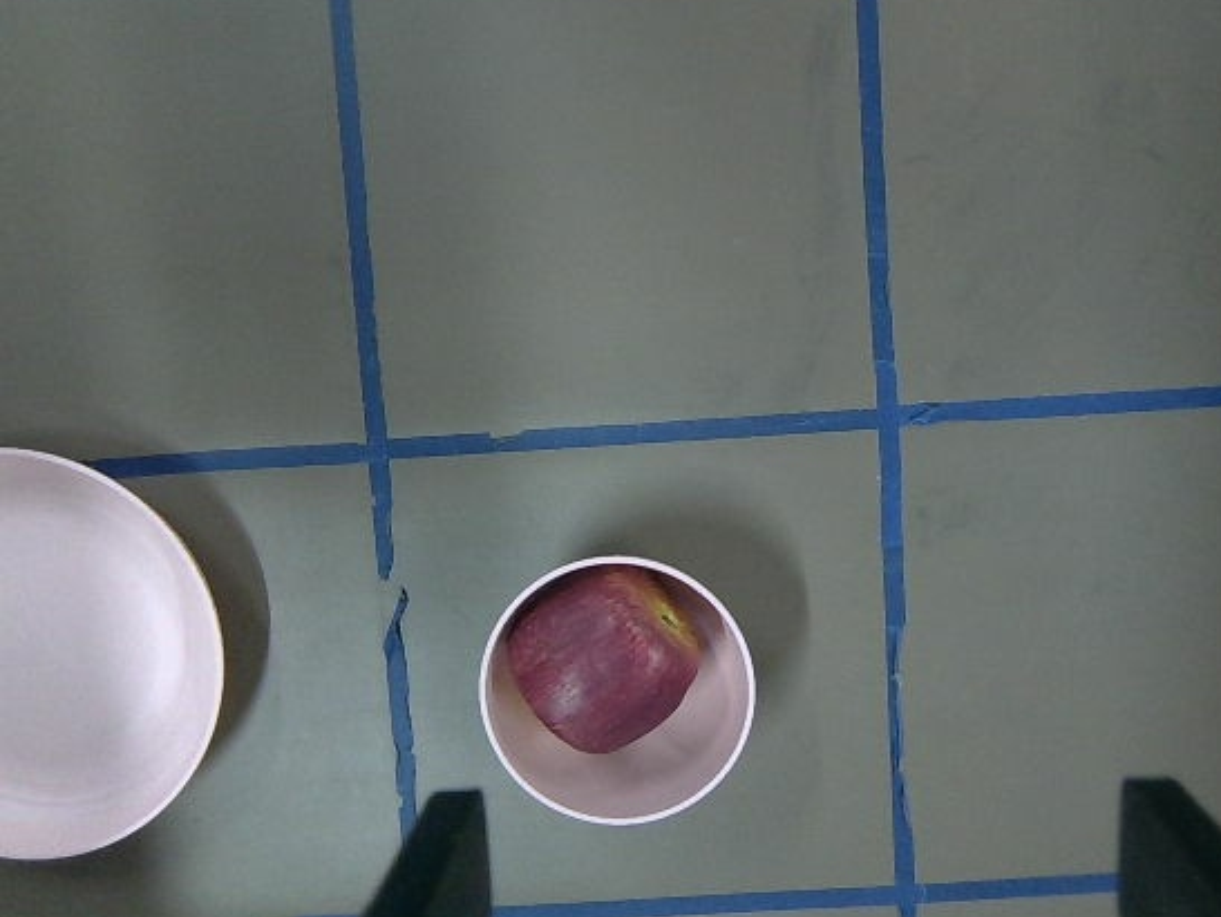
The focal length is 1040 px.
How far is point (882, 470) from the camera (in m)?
0.490
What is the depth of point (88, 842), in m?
0.487
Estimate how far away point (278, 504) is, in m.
0.493
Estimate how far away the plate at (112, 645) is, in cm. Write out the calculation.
Real size: about 17.2 cm
Edges: (111, 481), (111, 842)
Size in pixels = 842 - 481 = 361 px
Distance = focal length * real size / size in pixels = 1040 * 17.2 / 361 = 49.6 cm
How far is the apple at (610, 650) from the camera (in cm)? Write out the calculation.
Real size: about 7.9 cm
Edges: (532, 709), (673, 603)
Size in pixels = sqrt((673 - 532)^2 + (709 - 603)^2) = 176 px
Distance = focal length * real size / size in pixels = 1040 * 7.9 / 176 = 46.7 cm
